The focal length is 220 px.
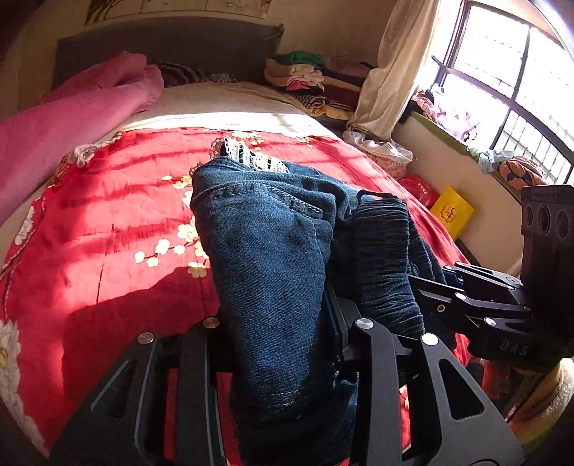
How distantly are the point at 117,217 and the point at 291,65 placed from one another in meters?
1.717

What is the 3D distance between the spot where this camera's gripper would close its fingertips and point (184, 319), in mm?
132

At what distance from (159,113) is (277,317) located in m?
0.874

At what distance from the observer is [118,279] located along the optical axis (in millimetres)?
197

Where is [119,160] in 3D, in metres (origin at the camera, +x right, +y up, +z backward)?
(-0.348, 0.144, -0.348)

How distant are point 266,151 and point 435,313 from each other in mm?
505

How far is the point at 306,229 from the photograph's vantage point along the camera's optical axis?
10.3 cm

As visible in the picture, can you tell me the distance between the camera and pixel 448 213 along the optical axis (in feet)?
3.958

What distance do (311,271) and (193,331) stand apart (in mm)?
54

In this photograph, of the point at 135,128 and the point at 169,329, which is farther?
the point at 135,128

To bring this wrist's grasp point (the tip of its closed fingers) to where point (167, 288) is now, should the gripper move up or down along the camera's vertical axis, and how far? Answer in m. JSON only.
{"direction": "down", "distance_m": 0.030}

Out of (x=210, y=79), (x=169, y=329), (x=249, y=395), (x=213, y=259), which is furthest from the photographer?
(x=210, y=79)

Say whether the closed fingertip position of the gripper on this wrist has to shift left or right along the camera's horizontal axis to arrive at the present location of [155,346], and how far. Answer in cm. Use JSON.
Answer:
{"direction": "left", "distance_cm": 4.7}

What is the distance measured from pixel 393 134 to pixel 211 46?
5.756 feet

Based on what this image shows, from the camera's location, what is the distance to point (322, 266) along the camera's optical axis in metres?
0.096

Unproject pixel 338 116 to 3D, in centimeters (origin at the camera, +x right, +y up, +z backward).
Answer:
(41.1, 89.6, -156.2)

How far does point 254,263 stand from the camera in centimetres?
8.2

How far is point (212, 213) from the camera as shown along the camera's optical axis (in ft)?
0.319

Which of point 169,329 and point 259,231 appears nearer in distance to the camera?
point 259,231

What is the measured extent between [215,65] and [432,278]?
2.000 m

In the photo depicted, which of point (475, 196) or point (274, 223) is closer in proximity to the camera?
point (274, 223)

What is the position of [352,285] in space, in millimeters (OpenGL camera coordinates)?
(35, -30, -112)

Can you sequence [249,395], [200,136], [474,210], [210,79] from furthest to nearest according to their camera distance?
[210,79], [474,210], [200,136], [249,395]

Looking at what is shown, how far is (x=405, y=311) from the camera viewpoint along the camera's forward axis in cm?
9.4

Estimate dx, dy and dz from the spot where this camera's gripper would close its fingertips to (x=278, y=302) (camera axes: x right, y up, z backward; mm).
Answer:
(-2, 8, 53)

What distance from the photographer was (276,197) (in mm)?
111

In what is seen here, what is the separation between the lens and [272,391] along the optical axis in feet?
0.197
